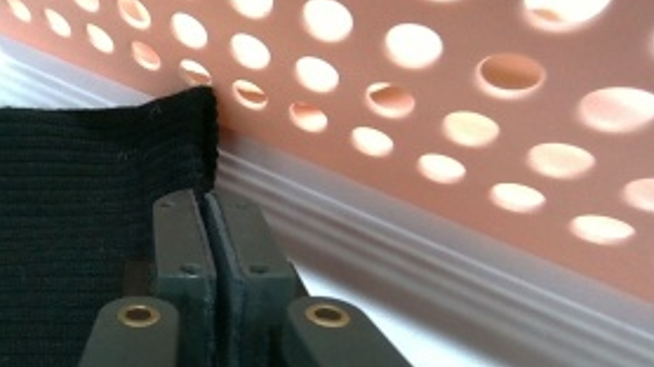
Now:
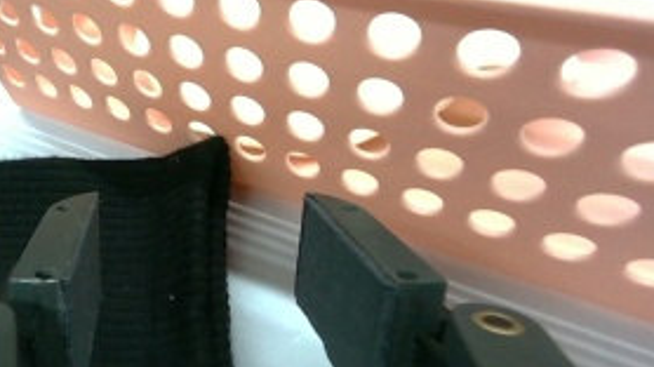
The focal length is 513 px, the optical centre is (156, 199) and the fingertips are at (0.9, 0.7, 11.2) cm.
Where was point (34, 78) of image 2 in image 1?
out of view
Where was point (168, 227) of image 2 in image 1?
[154, 187]
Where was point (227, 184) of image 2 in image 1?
[217, 138]
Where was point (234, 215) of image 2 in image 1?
[224, 166]
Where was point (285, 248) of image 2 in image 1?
[278, 206]
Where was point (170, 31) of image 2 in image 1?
out of view
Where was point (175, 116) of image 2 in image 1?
[165, 52]
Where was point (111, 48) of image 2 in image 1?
out of view
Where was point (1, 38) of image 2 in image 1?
out of view
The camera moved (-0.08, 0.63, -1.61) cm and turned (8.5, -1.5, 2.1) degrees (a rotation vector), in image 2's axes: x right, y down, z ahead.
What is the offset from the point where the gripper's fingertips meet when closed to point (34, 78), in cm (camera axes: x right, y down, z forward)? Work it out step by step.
Same point in image 1: out of view, so can't triangulate
Depth by eye ≈ 17.2 cm
Right of the camera = (x − centre x) × depth / focal length = (34 − 156) × 17.2 / 513 = -4.1 cm
Down from the camera = (y − centre y) × depth / focal length = (78 − 199) × 17.2 / 513 = -4.1 cm
From the fingertips = (right, down, depth) − fingertips = (-4.1, -4.1, 17.2) − (0.9, 0.7, 11.2) = (-5.0, -4.8, 6.0) cm
Is that point where the fingertips would close? no
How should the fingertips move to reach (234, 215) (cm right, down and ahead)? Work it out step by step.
Same point in image 1: (224, 166)
Lens distortion: small
Without the rotation = (224, 166) rotated by (-8.5, 1.5, -2.1) degrees = (238, 240)
Disparity in y = 240 − 215 = 25 px
Pixels from centre = 240 − 199 = 41 px
Depth = (focal length × move down − pixels from centre × move ahead) / disparity = (513 × 0.63 − 41 × (-1.61)) / 25 = (323.19 − (-66.01)) / 25 = 389.2 / 25 = 15.6 cm
Right of the camera = (x − centre x) × depth / focal length = (234 − 156) × 15.6 / 513 = 2.4 cm
Down from the camera = (y − centre y) × depth / focal length = (215 − 199) × 15.6 / 513 = 0.5 cm
From the fingertips = (right, down, depth) − fingertips = (2.4, 0.5, 15.6) − (0.9, 0.7, 11.2) = (1.5, -0.2, 4.4) cm
Is that point where the fingertips would close? no
